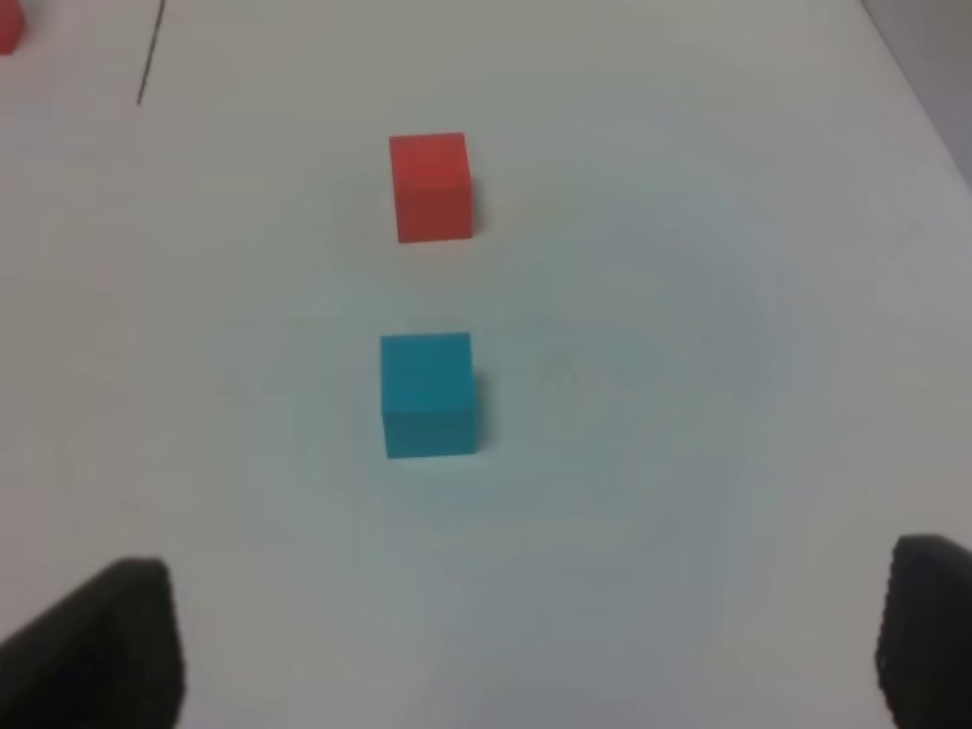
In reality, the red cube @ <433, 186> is 4.1 centimeters wide.
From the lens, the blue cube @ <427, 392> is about 39.8 centimeters away.
